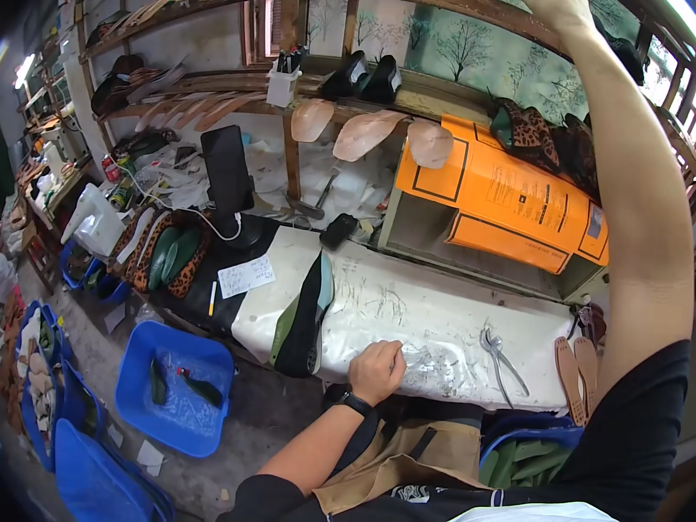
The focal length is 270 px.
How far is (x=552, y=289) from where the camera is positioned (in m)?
0.59

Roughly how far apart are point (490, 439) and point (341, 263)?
691mm

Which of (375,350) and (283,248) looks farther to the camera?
(283,248)

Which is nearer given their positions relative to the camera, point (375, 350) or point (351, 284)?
point (375, 350)

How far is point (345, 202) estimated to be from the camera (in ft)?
2.18

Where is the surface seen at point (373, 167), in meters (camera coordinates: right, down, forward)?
(0.068, -0.250, 0.688)

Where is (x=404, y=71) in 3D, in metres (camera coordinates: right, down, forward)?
(0.140, -0.489, 0.554)

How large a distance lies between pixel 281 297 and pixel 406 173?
0.36m

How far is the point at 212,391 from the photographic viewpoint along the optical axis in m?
1.01

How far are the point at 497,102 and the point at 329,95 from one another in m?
0.39

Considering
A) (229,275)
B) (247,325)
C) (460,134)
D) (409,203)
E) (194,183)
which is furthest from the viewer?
(194,183)

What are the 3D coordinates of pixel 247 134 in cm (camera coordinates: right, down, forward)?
(-36.3, -44.6, 83.2)

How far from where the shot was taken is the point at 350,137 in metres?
0.39

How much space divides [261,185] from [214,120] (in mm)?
352

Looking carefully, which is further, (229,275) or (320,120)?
(229,275)

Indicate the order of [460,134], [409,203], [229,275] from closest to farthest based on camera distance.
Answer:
[460,134] → [229,275] → [409,203]

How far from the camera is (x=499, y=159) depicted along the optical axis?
401mm

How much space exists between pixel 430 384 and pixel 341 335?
0.20 metres

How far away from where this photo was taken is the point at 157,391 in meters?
0.94

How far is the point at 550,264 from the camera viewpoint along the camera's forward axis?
0.43 meters

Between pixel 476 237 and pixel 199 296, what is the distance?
0.59 meters

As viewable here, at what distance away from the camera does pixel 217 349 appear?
1057mm

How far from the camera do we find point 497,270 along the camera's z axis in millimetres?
620
